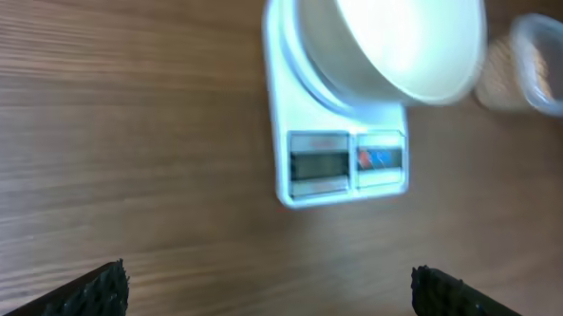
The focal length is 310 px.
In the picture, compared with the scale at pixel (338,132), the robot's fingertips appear lower.
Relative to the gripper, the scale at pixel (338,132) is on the right.
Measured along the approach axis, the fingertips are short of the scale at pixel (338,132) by 0.193 meters.
